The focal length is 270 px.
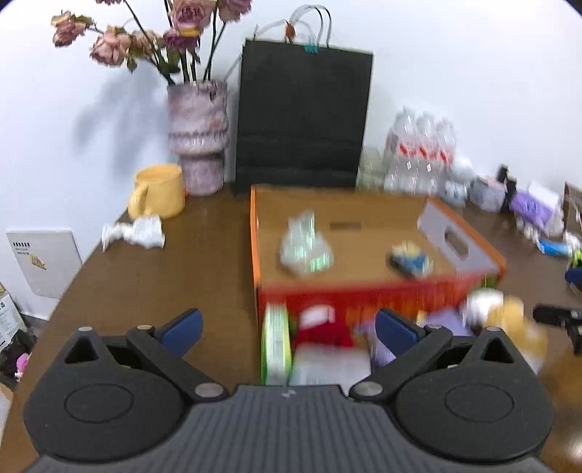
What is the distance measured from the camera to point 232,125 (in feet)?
1.807

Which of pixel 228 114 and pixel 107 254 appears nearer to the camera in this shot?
pixel 107 254

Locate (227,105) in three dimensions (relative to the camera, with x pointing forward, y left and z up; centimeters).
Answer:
(53.0, 13.7, 30.3)

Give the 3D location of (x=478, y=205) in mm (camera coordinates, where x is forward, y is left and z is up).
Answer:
(672, -567, 116)

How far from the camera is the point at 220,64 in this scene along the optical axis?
49.3cm

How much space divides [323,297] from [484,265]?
0.857 feet

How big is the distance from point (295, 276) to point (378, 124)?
1.537ft

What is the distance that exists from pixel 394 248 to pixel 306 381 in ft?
0.886

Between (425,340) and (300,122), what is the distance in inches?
18.93

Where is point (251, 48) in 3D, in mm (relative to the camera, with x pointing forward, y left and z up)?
(400, 71, 358)

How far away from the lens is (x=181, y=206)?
478mm

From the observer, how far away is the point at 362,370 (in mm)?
189

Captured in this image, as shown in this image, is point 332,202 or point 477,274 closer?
point 477,274

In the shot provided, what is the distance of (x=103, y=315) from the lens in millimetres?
258

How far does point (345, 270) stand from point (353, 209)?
0.129 m

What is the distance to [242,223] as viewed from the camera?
1.504 feet

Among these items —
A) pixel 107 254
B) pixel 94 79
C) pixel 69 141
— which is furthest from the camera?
pixel 69 141

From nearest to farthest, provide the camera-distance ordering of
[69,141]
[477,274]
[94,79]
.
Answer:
[477,274] < [94,79] < [69,141]

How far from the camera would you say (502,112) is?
1.864 feet

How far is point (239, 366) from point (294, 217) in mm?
268

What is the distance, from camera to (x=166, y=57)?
392 millimetres

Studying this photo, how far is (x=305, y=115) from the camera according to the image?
476mm

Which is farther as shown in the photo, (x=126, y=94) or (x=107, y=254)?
(x=126, y=94)
